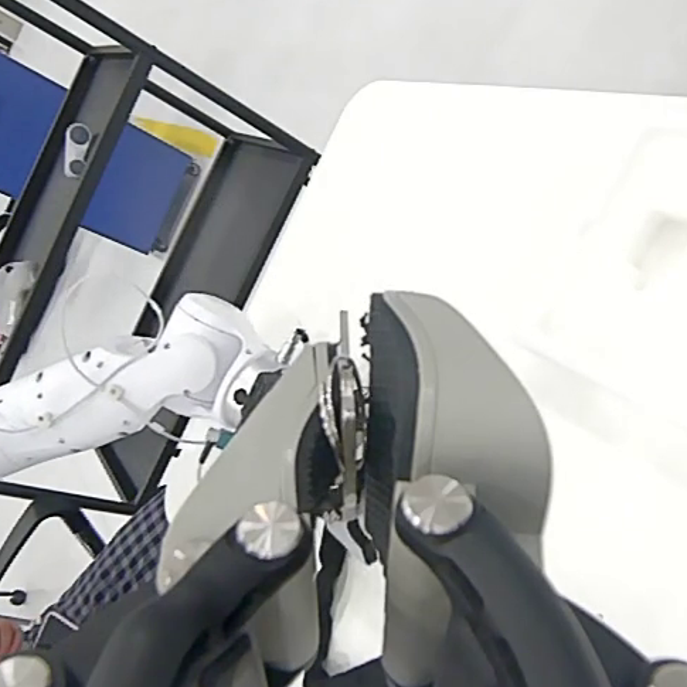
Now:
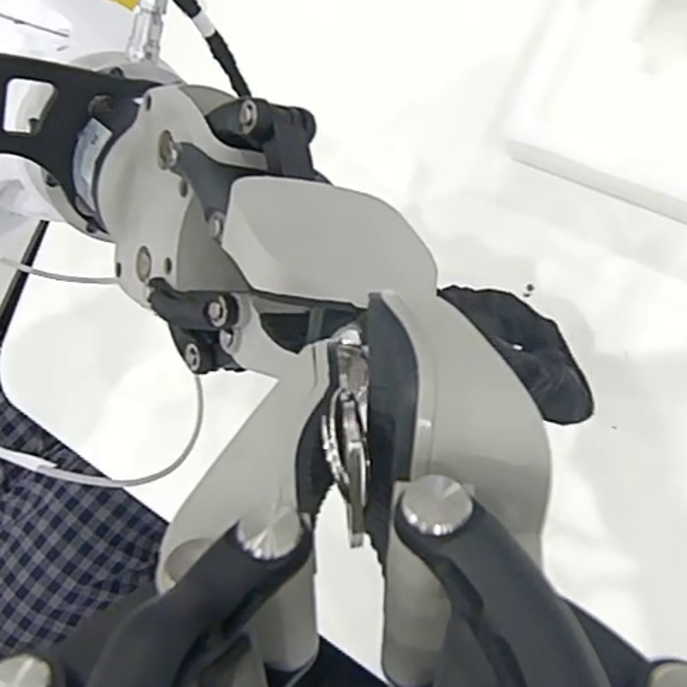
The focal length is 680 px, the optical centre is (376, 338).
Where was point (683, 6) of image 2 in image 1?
[681, 229]
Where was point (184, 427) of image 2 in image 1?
hidden
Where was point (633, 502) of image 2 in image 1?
hidden
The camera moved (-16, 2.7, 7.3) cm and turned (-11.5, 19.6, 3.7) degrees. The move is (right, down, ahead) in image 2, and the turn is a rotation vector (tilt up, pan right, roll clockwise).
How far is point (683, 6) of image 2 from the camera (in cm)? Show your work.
Match in image 1: (681, 229)
Lens distortion: too large to triangulate
Estimated depth ≈ 41.3 cm
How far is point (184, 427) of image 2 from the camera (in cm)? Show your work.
Match in image 1: hidden, so can't triangulate
Estimated depth ≈ 57.1 cm
